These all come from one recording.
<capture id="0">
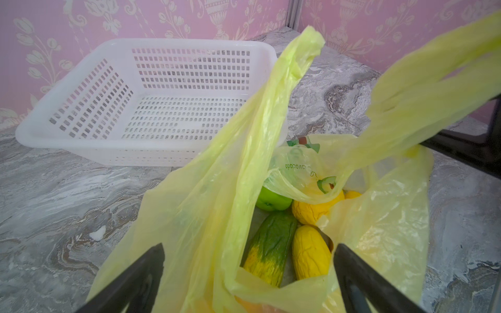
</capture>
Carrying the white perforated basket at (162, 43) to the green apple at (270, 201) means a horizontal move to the right in the frame.
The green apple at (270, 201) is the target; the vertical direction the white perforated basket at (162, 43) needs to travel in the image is down.
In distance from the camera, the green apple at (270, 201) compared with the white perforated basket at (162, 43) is closer.
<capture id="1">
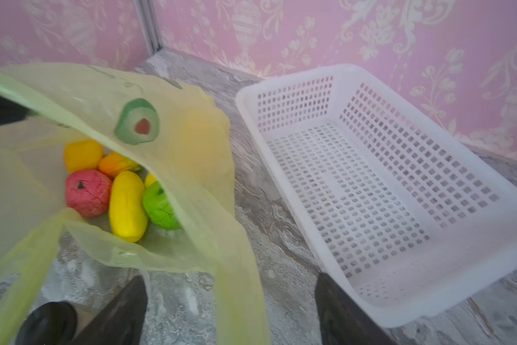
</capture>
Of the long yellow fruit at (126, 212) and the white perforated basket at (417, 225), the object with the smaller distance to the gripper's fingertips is the long yellow fruit.
